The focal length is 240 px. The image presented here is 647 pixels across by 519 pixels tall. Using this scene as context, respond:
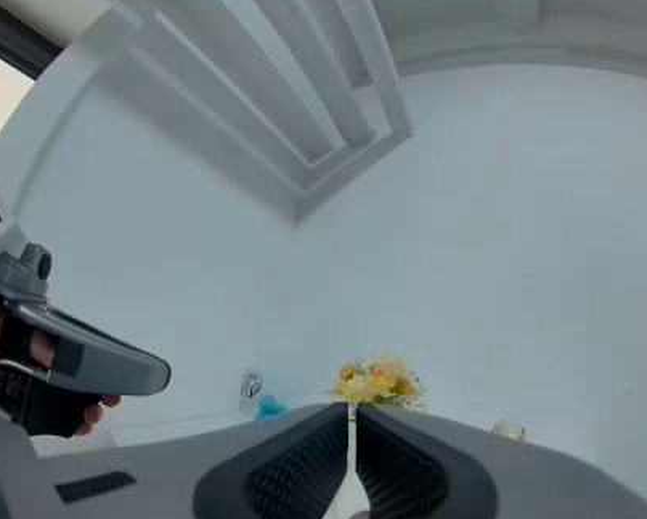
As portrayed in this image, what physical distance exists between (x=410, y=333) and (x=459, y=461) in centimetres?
74.6

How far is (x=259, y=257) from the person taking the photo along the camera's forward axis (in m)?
0.970

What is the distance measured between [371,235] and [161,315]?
76.3cm

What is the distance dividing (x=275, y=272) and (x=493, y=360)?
87.7cm

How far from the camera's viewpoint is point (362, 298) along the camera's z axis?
0.861 meters

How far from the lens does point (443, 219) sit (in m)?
0.798

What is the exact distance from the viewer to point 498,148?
770 mm

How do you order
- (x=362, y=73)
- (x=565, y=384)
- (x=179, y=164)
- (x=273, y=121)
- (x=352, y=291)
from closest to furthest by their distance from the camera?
1. (x=565, y=384)
2. (x=179, y=164)
3. (x=352, y=291)
4. (x=273, y=121)
5. (x=362, y=73)

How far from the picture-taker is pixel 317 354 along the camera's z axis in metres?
0.877

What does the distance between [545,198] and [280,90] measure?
1099 mm

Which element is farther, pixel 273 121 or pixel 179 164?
pixel 273 121

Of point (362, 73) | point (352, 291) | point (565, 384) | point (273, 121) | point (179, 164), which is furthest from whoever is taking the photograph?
point (362, 73)

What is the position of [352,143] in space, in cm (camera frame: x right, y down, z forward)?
(12.9, -56.0, 112.1)

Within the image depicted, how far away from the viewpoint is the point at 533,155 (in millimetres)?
688

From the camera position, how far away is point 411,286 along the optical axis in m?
0.779

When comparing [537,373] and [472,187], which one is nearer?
[537,373]

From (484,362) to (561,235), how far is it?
48.8cm

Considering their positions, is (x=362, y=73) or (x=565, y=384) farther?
(x=362, y=73)

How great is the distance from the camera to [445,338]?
2.181 ft

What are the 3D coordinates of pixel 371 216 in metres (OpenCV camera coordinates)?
(0.191, -0.177, 0.960)

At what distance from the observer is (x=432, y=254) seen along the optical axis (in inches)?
30.65

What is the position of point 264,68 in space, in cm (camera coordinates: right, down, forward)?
(-24.9, -75.7, 84.2)

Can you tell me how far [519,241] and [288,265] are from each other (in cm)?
91.7
